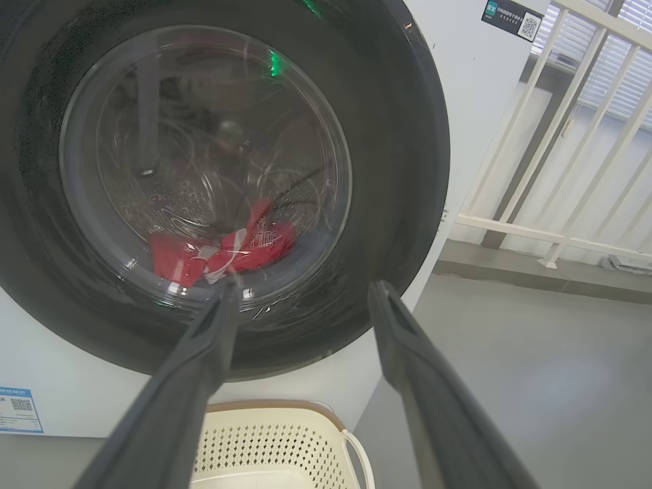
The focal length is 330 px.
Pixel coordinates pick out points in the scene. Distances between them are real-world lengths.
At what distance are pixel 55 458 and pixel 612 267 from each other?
236.7cm

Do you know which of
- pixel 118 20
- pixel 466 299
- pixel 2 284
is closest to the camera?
pixel 118 20

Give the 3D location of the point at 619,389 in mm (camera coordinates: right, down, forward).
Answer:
(938, 463, 1042)

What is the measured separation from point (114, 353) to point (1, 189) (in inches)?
8.40

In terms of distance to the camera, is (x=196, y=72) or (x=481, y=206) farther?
(x=481, y=206)

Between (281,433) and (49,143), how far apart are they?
51.8 cm

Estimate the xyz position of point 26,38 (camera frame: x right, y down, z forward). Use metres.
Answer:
(-0.236, -0.165, 0.240)

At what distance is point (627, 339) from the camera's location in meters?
1.355

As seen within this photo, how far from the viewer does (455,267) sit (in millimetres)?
1495

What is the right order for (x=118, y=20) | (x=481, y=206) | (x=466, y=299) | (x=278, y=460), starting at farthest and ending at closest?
(x=481, y=206), (x=466, y=299), (x=278, y=460), (x=118, y=20)

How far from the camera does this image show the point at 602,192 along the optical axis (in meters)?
1.550

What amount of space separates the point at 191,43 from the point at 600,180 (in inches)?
70.20

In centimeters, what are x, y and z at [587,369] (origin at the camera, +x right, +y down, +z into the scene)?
(88.1, 41.9, 110.8)

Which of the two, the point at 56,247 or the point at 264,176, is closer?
the point at 56,247

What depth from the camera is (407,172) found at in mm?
340

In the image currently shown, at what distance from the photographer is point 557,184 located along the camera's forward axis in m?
1.511

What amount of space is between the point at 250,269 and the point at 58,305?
0.231 m

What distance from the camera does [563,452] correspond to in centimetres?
76.0

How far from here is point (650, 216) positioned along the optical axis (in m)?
1.643

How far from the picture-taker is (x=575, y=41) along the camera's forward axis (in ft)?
4.079

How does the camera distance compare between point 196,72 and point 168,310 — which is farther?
point 168,310

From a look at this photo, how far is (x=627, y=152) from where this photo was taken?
1.469m

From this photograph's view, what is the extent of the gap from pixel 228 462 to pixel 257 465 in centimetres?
5.0
